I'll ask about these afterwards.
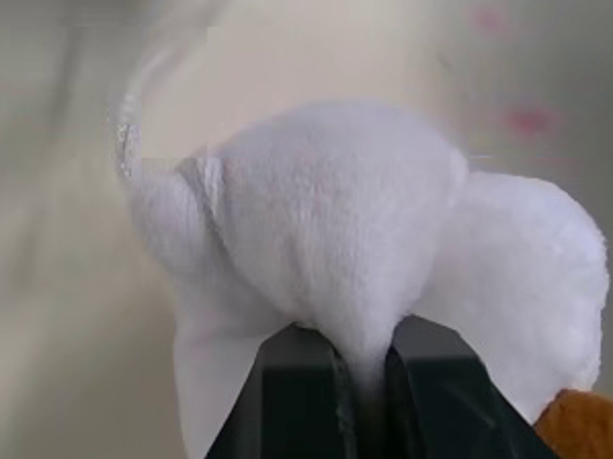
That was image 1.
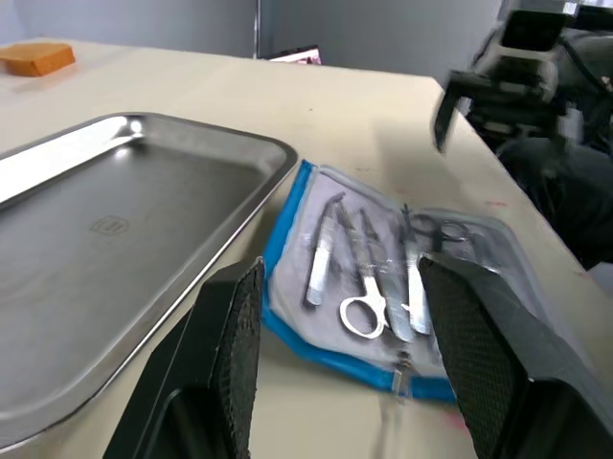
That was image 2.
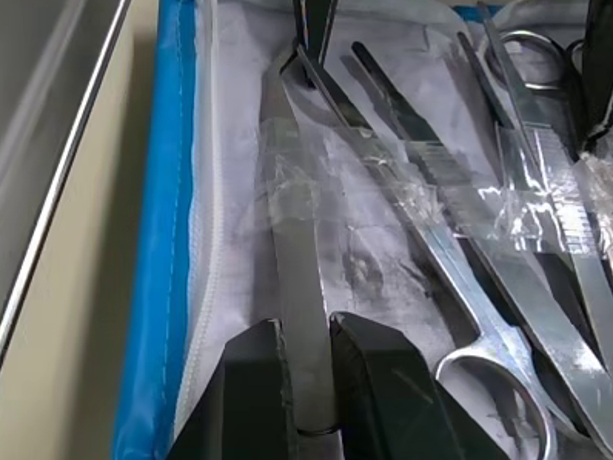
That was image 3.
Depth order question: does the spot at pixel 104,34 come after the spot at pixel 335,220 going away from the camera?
Yep.
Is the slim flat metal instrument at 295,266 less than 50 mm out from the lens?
Nope.
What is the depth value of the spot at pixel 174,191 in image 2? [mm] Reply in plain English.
Looking through the camera, the spot at pixel 174,191 in image 2 is about 325 mm away.
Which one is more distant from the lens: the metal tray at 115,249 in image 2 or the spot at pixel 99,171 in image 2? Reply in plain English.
Of the metal tray at 115,249 in image 2 and the spot at pixel 99,171 in image 2, the one farther from the camera is the spot at pixel 99,171 in image 2.
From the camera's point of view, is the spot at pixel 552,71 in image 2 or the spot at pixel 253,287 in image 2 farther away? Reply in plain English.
Of the spot at pixel 253,287 in image 2 and the spot at pixel 552,71 in image 2, the camera is farther from the spot at pixel 552,71 in image 2.
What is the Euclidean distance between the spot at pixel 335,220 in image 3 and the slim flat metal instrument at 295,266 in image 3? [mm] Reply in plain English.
The 3D distance between the spot at pixel 335,220 in image 3 and the slim flat metal instrument at 295,266 in image 3 comes to 18 mm.
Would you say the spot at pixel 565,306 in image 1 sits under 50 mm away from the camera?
Nope.
